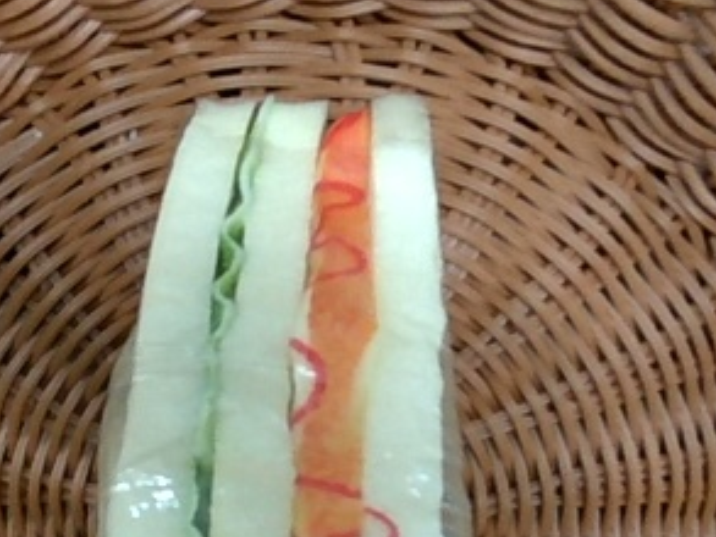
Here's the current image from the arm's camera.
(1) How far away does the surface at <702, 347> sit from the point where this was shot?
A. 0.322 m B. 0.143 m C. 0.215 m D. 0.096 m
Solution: C.
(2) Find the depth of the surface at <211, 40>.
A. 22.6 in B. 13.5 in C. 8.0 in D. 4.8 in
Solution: C.
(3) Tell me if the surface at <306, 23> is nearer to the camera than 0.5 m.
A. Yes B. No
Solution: A.
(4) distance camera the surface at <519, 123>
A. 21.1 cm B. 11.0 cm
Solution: A.
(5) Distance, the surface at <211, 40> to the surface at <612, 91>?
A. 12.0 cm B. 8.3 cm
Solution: B.
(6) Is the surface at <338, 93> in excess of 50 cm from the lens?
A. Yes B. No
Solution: B.
